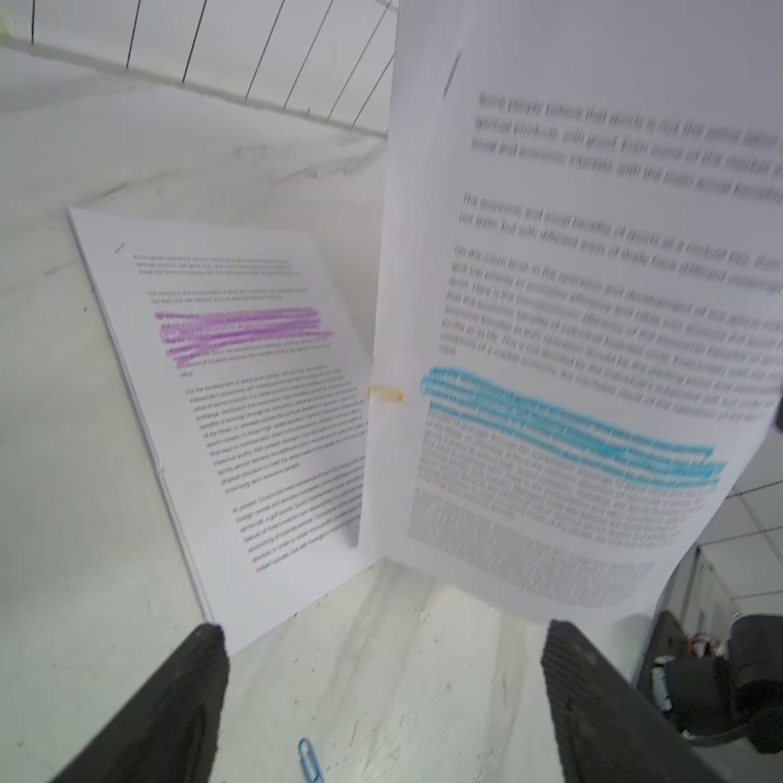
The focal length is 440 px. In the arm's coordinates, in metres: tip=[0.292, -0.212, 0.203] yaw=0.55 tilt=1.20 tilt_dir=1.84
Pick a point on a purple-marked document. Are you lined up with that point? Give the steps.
Purple-marked document: pixel (245, 360)
Where the gripper would land if it went straight down: (157, 699)
Offset right in the picture ≈ 0.007 m
Offset up in the picture ≈ 0.207 m
Picture right, in the arm's axes = (cos(yaw), sin(yaw)) = (cos(0.55), sin(0.55)) = (0.853, 0.523)
Picture up, in the arm's axes = (-sin(yaw), cos(yaw)) = (-0.523, 0.853)
Move = offset right * picture right + offset up * picture up = 0.007 * (0.853, 0.523) + 0.207 * (-0.523, 0.853) = (-0.102, 0.180) m
Target = tip + move = (0.292, -0.212) + (-0.102, 0.180) = (0.190, -0.032) m
Distance to move = sqrt((-0.102)^2 + 0.180^2) = 0.207 m
Lined up (within 0.02 m)? 0.207 >= 0.02, so no
